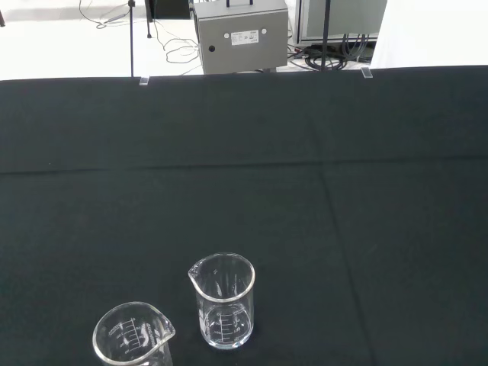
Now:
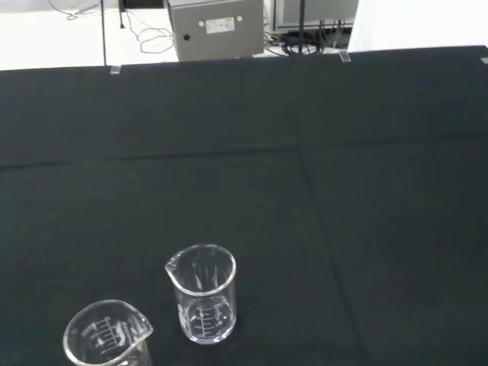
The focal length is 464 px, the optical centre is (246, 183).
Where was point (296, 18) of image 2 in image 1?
[320, 32]
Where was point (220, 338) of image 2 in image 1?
[238, 344]
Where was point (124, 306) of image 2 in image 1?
[149, 309]
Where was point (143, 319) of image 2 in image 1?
[167, 322]
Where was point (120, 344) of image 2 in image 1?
[144, 344]
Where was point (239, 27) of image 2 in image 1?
[263, 40]
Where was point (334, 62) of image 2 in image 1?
[356, 77]
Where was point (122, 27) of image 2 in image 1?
[149, 36]
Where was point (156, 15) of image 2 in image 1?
[183, 26]
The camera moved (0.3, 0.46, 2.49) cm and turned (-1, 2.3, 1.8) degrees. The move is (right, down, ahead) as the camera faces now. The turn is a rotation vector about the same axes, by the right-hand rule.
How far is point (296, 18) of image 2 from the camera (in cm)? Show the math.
Same point in image 1: (320, 32)
Lens distortion: small
With the camera's turn undone = (320, 32) rotated by (1, -2.3, -1.8) degrees = (296, 22)
Disparity in y = 22 - 18 = 4 px, too small to triangulate
Estimated depth ≈ 238.7 cm
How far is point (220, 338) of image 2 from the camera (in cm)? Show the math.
Same point in image 1: (238, 344)
Lens distortion: small
With the camera's turn undone = (238, 344) rotated by (1, -2.3, -1.8) degrees = (224, 336)
Disparity in x = 224 - 220 = 4 px, too small to triangulate
Estimated depth ≈ 51.4 cm
